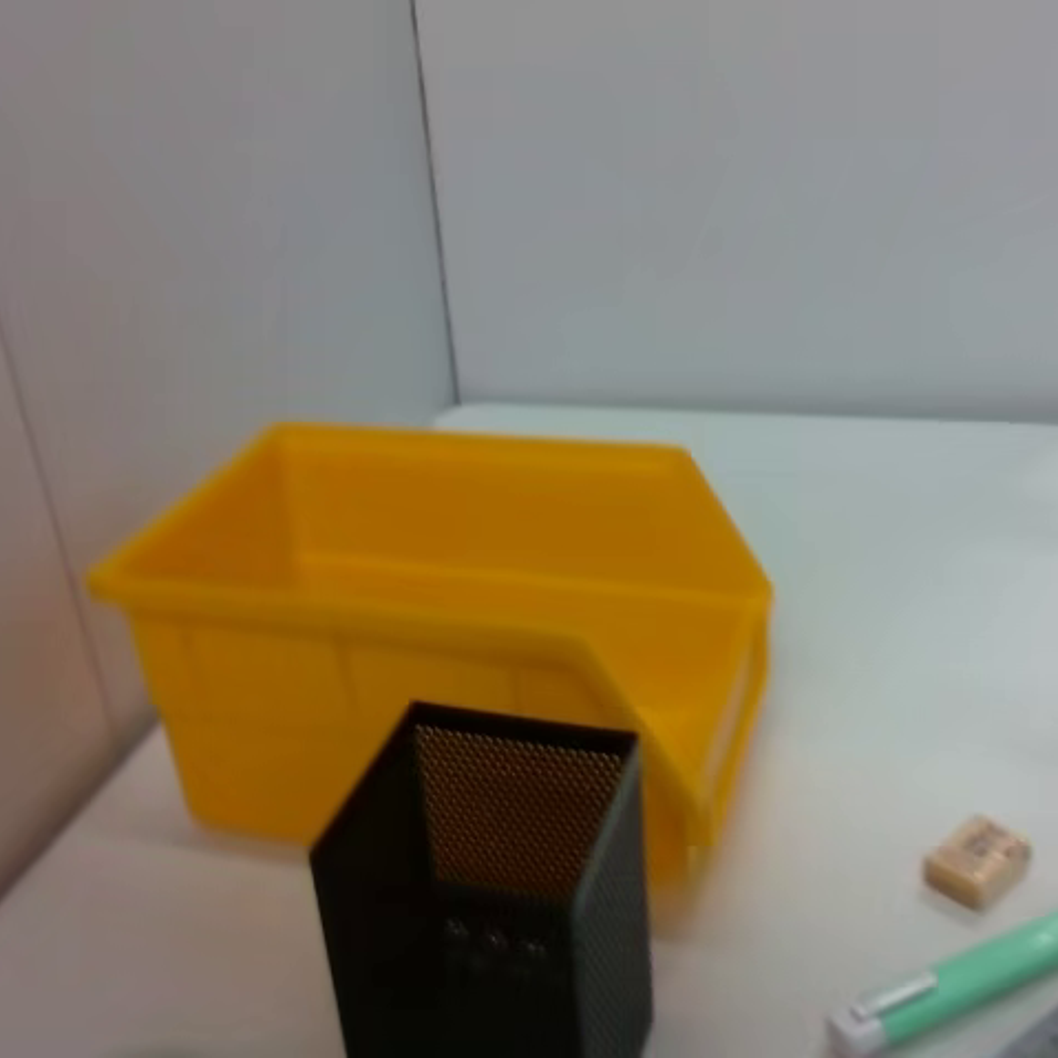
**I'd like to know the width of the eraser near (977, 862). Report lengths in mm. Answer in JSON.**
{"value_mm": 34}

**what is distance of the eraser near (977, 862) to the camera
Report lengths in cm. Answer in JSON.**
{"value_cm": 45.8}

